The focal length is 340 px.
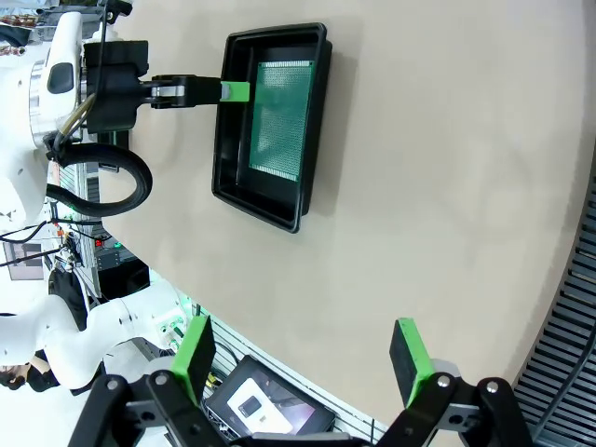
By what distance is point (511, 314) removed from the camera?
0.22 metres

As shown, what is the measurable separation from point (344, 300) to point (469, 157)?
182 millimetres

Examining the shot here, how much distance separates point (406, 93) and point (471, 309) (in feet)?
0.60

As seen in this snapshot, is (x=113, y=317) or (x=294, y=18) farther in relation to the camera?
(x=113, y=317)

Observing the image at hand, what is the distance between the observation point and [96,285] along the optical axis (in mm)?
2095

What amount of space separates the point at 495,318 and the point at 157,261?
55.7 centimetres

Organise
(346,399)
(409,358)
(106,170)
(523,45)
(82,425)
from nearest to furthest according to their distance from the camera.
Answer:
(82,425), (409,358), (523,45), (346,399), (106,170)

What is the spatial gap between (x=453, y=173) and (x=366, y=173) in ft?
0.26

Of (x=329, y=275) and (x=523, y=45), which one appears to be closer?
(x=523, y=45)

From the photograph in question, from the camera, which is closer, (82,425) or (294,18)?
(82,425)

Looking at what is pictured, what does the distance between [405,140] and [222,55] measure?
10.27 inches

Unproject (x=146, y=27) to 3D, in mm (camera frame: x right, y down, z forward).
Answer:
(-275, -376, 482)

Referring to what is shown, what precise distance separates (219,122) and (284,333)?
260mm

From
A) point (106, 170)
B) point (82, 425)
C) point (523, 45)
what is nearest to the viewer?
point (82, 425)

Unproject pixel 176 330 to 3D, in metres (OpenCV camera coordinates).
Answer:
(-0.324, 0.260, 0.829)

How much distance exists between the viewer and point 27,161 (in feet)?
0.79

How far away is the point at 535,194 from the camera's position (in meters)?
0.19

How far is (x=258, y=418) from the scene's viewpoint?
58.9 centimetres

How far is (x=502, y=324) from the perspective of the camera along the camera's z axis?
0.739 feet

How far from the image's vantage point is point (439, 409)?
3.07 inches

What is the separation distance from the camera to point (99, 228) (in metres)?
1.72

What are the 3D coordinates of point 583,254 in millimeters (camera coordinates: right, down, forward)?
(188, 14, 160)

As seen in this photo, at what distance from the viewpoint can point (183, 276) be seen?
1.747ft
